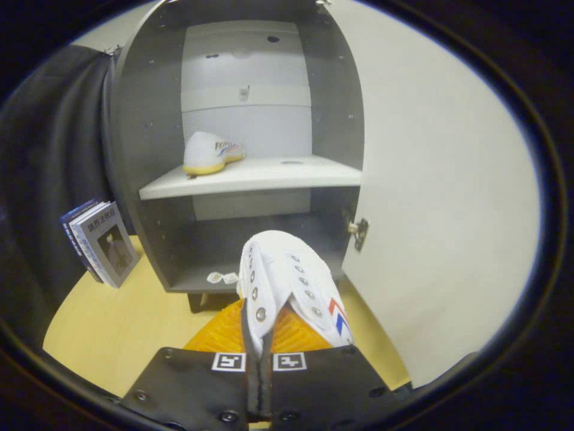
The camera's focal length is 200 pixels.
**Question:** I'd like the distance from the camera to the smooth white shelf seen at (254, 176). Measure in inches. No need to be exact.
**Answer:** 10 in from the camera.

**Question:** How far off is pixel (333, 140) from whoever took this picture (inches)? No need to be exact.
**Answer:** Estimated at 15 in.

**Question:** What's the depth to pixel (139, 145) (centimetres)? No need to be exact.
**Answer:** Somewhere near 21 cm.

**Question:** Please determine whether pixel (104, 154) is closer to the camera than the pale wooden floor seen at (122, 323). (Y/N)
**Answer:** N.

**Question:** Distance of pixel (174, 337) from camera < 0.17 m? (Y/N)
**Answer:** N.

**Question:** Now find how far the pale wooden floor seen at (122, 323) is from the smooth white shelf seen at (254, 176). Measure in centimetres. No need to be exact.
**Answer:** Close to 50 cm.

